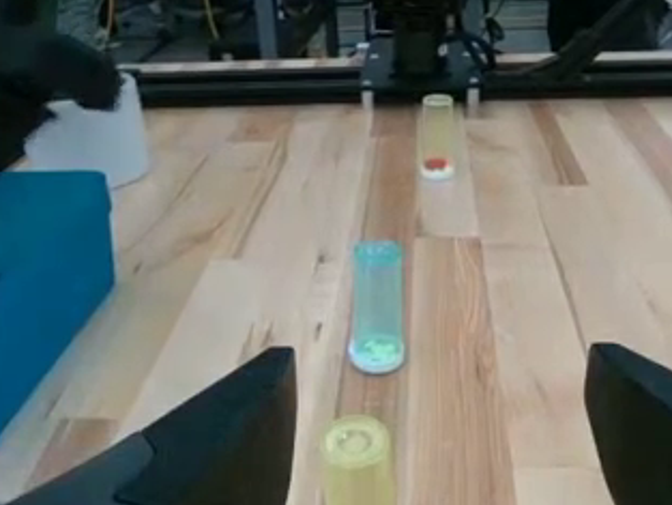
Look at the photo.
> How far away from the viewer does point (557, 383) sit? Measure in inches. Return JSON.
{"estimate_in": 13.1}
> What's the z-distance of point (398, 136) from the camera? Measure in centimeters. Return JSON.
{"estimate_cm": 65.1}
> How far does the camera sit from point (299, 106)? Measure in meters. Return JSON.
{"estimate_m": 0.749}
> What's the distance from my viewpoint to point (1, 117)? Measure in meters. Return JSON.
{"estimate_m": 0.376}
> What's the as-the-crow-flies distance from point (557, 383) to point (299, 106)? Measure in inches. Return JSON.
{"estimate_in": 19.4}
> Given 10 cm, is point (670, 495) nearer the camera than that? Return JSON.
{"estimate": true}
